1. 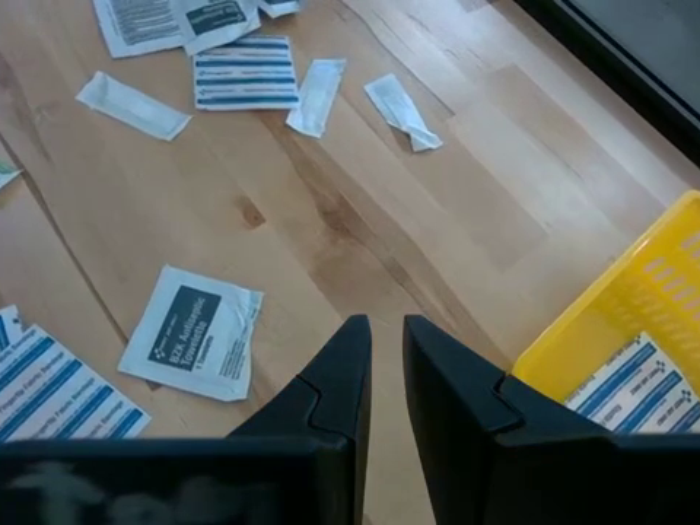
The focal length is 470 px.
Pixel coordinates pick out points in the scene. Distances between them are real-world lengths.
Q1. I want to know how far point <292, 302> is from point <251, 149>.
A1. Best guess: 9 cm.

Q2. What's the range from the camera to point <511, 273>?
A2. About 26 cm from the camera.

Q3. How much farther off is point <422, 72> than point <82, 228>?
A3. I'd say 9 cm.

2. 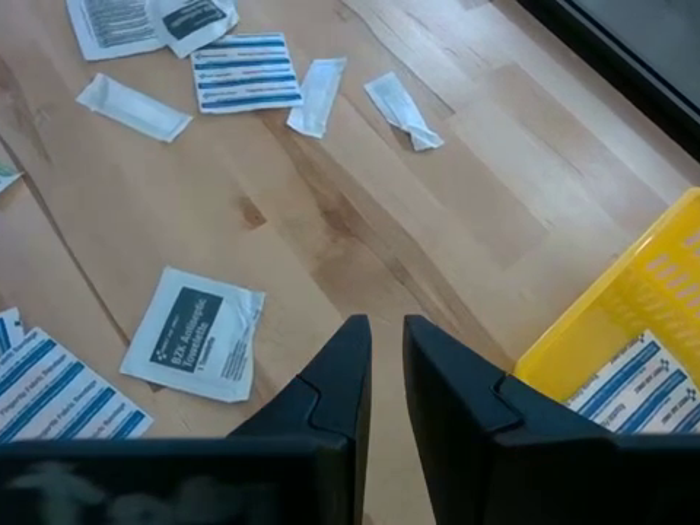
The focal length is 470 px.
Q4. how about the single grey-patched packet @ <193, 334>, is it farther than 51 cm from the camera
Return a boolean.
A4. false

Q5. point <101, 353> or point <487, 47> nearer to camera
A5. Point <101, 353> is nearer.

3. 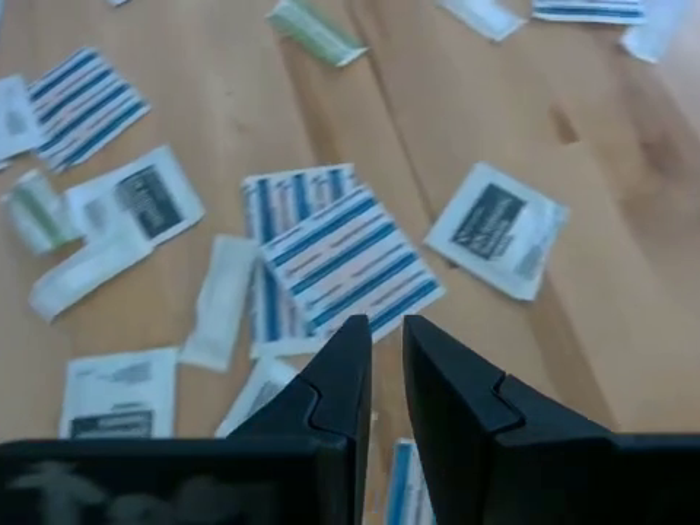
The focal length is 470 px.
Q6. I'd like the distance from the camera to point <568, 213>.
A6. It's about 22 cm away.

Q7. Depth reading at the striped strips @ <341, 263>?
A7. Depth: 22 cm.

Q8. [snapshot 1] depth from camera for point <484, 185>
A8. About 28 cm from the camera.

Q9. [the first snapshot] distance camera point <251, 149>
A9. About 26 cm from the camera.

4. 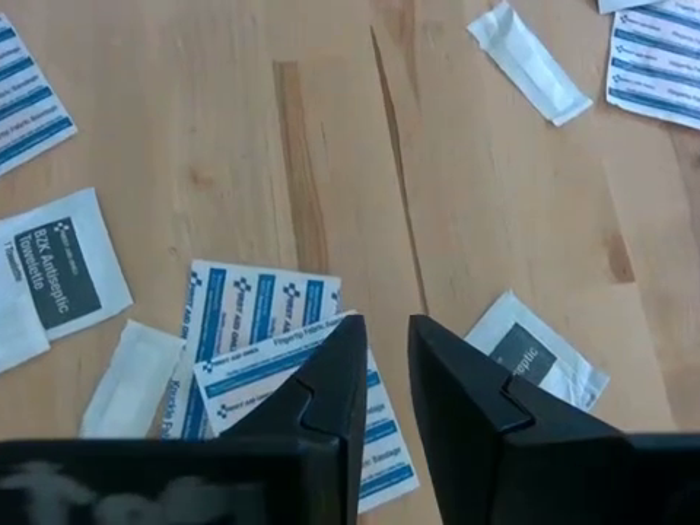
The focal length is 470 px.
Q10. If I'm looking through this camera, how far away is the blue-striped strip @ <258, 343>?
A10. Close to 17 cm.

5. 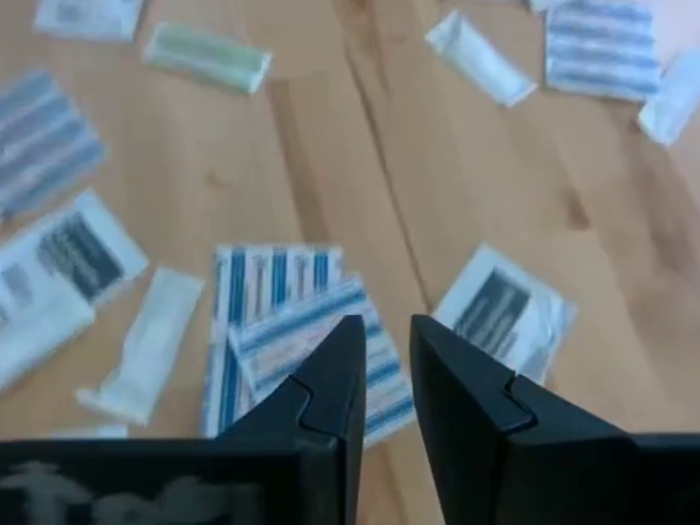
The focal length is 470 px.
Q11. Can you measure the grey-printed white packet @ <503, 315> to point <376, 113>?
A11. Straight line: 11 cm.

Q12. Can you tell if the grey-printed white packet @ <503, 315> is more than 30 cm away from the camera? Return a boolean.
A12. false

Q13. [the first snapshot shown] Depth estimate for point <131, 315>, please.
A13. Approximately 21 cm.

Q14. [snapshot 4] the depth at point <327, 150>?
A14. Depth: 19 cm.

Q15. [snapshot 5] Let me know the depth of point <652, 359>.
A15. Estimated at 20 cm.

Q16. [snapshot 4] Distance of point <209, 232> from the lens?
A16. Maybe 18 cm.

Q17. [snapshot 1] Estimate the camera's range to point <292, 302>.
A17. Roughly 23 cm.

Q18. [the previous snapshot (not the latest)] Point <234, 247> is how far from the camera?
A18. About 18 cm from the camera.

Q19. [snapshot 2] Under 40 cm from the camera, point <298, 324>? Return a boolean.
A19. true

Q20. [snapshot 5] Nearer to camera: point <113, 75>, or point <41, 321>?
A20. Going with point <41, 321>.

